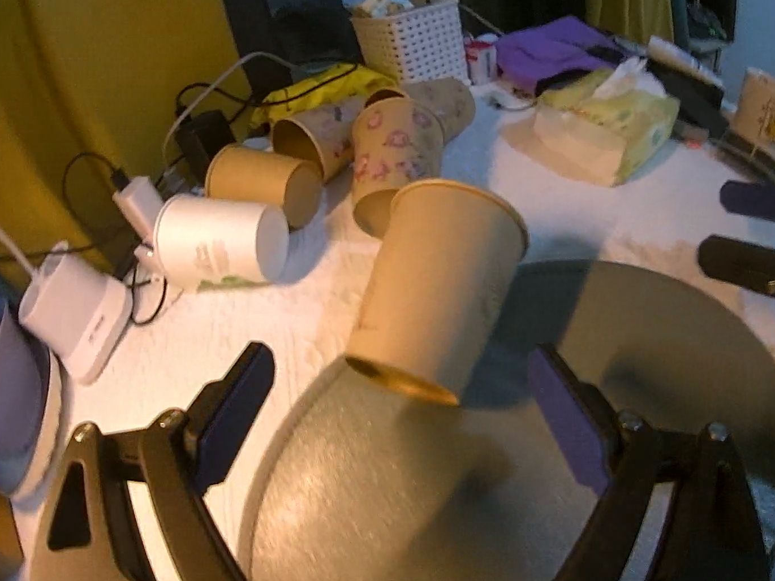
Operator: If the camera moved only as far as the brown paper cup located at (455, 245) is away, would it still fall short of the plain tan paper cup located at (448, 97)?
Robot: Yes.
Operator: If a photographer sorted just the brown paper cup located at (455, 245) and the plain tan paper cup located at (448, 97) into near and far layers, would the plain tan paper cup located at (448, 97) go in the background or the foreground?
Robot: The background.
